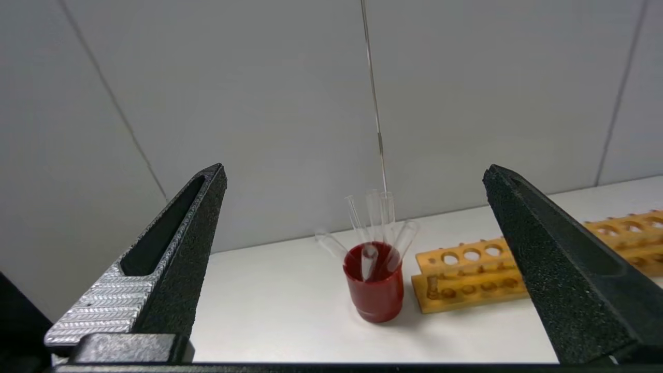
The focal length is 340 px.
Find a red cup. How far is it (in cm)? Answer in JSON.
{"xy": [376, 294], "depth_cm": 44.4}
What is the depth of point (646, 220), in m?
0.436
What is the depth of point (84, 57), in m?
0.494
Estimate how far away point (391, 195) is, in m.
0.630
